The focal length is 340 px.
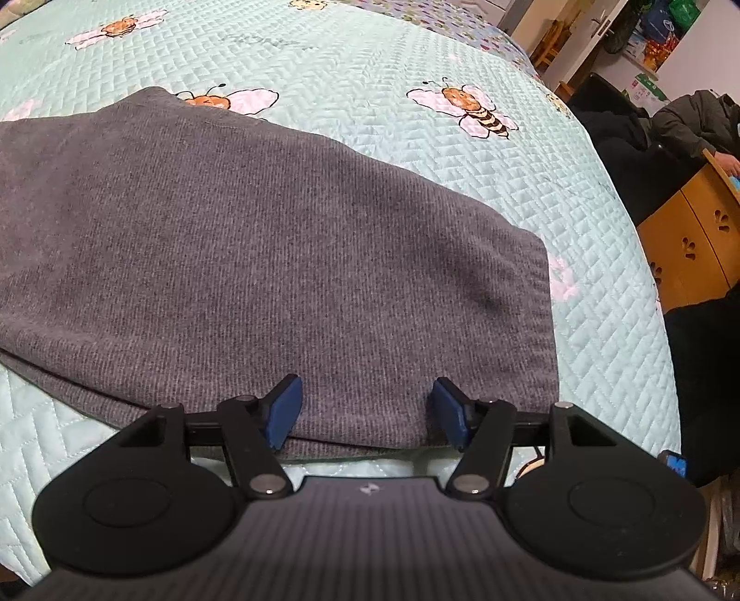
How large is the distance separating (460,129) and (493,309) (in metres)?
0.264

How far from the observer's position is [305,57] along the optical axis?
33.9 cm

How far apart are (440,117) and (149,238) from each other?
32.7cm

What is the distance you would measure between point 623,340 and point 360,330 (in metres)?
0.260

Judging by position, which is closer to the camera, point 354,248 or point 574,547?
point 574,547

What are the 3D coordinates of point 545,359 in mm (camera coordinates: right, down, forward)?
(91, 31, 163)

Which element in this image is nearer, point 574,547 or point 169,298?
point 574,547

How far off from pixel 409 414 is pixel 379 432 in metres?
0.016

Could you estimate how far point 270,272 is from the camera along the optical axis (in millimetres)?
166

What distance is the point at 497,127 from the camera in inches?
15.15

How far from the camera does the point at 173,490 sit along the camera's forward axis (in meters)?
0.049

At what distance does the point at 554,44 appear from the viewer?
9.065 feet

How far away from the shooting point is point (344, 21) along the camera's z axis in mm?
468

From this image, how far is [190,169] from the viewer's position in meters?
0.169

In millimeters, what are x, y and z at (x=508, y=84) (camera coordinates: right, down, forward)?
(265, -420, 533)

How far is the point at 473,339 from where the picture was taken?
6.79 inches

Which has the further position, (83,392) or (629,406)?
(629,406)

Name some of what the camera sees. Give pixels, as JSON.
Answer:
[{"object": "wooden cabinet", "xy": [689, 244]}, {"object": "seated person", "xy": [694, 120]}]
